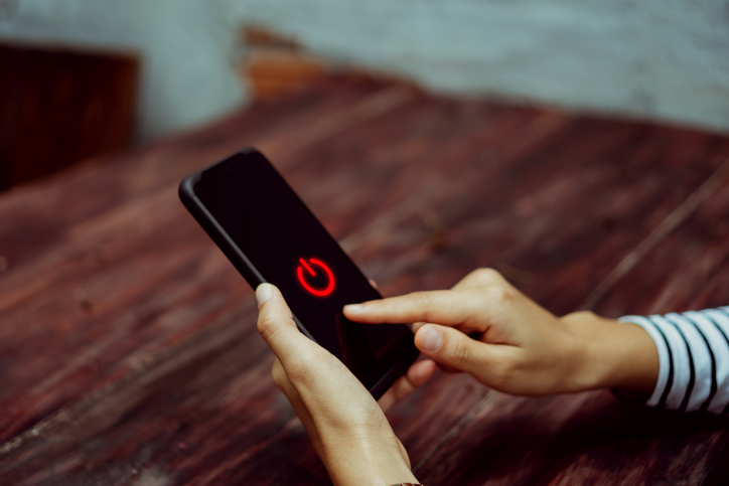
Question: Let me know the depth of the smartphone.
A) 0.44 m B) 0.25 m
Answer: A

Question: is the surface at 707,381 more distant from the lens than the surface at 158,342
A) Yes B) No
Answer: B

Question: Estimate how far from the lens the surface at 166,403 is.
A) 0.50 m B) 0.25 m
Answer: A

Question: For this image, determine the depth of the surface at 512,323.
A) 0.75 m B) 0.42 m C) 0.24 m
Answer: B

Question: How long would a straight line from the smartphone seen at 296,263 to the surface at 166,403 be?
A) 0.13 m B) 0.08 m
Answer: A

